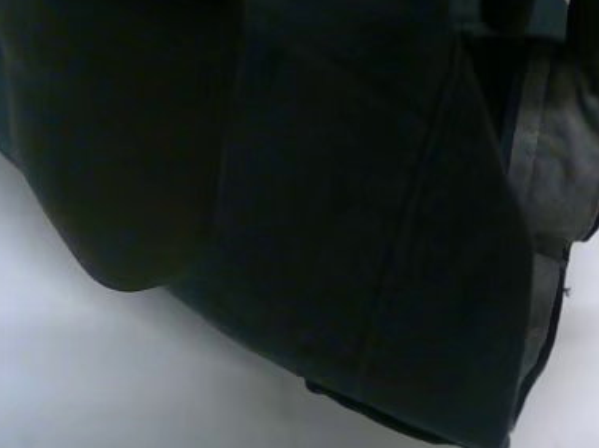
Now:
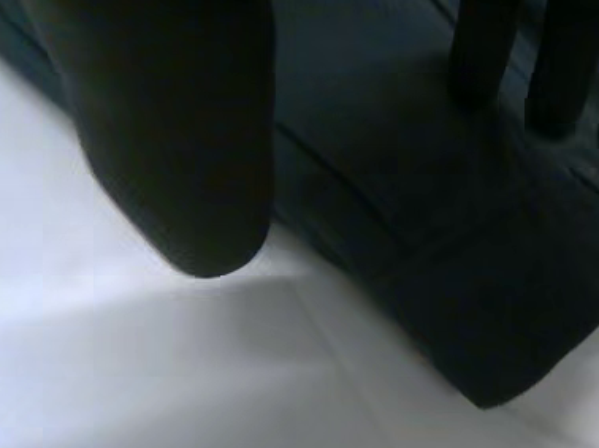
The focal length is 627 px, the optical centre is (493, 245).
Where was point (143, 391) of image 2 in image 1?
out of view
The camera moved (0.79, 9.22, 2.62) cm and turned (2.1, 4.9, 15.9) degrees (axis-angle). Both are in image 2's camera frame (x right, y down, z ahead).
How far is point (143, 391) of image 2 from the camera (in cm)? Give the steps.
In image 1: out of view, so can't triangulate
Depth by eye ≈ 10.9 cm
